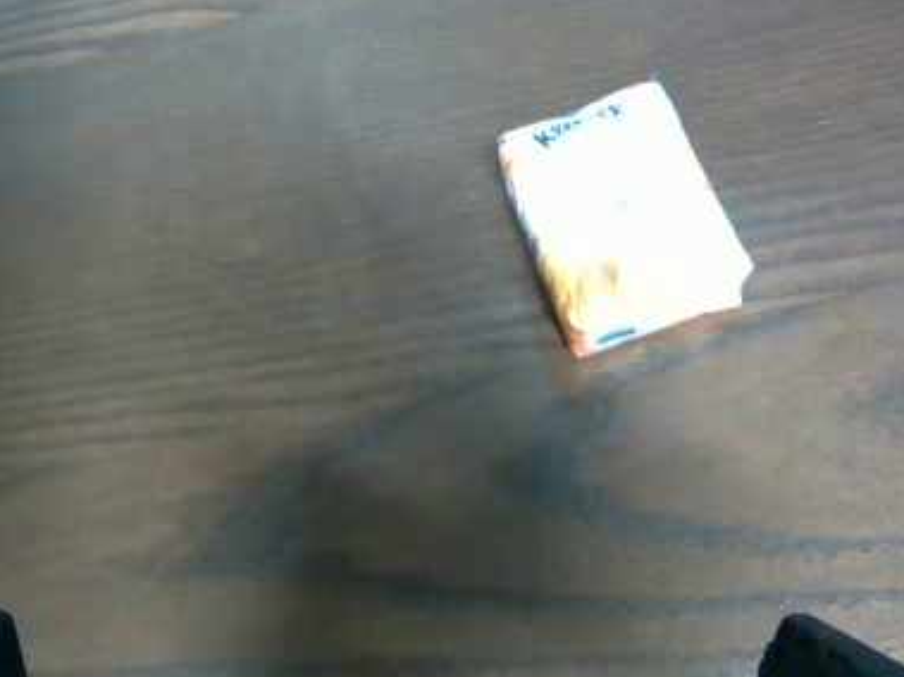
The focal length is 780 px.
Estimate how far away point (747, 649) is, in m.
0.206
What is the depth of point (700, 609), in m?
0.211
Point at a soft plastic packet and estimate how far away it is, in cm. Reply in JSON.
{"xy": [647, 265], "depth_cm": 22.4}
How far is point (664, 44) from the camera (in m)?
0.278
